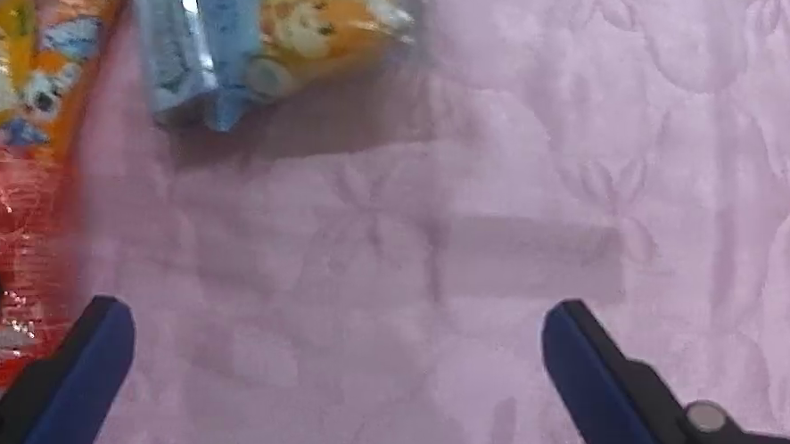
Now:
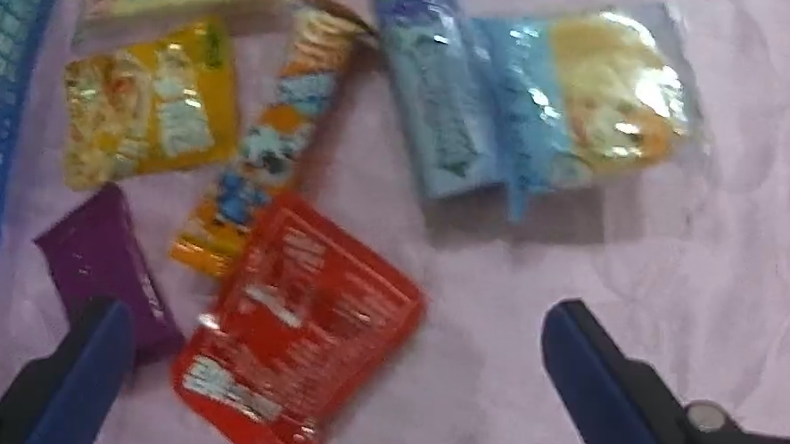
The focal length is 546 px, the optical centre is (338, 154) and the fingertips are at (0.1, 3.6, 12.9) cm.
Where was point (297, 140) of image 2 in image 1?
[62, 79]
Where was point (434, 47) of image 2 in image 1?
out of view
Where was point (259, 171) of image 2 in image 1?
[34, 111]
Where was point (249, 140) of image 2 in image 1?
[28, 86]
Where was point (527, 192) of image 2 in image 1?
[227, 97]
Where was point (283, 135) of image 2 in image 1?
[50, 75]
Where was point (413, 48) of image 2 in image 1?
out of view
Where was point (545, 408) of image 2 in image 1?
[288, 322]
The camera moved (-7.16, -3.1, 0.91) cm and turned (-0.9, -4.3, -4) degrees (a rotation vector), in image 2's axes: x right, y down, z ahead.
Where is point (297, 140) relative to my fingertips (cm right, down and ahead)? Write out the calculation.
Match in image 1: (62, 79)
Lens distortion: too large to triangulate
Estimated depth ≈ 17.8 cm
Right of the camera = (x − centre x) × depth ÷ focal length = (297 − 338) × 17.8 ÷ 546 = -1.3 cm
Down from the camera = (y − centre y) × depth ÷ focal length = (140 − 154) × 17.8 ÷ 546 = -0.5 cm
Offset = (right, down, depth) − fingertips = (-1.3, -0.5, 17.8) − (0.1, 3.6, 12.9) = (-1.4, -4.1, 4.9) cm
If I closed now, would that point be between the fingertips? no
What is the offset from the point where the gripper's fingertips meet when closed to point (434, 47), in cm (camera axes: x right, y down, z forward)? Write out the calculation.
Match in image 1: out of view, so can't triangulate
Estimated depth ≈ 16.7 cm
Right of the camera = (x − centre x) × depth ÷ focal length = (434 − 338) × 16.7 ÷ 546 = 2.9 cm
Down from the camera = (y − centre y) × depth ÷ focal length = (47 − 154) × 16.7 ÷ 546 = -3.3 cm
Offset = (right, down, depth) − fingertips = (2.9, -3.3, 16.7) − (0.1, 3.6, 12.9) = (2.8, -6.9, 3.8) cm
If I closed now, would that point be between the fingertips? no
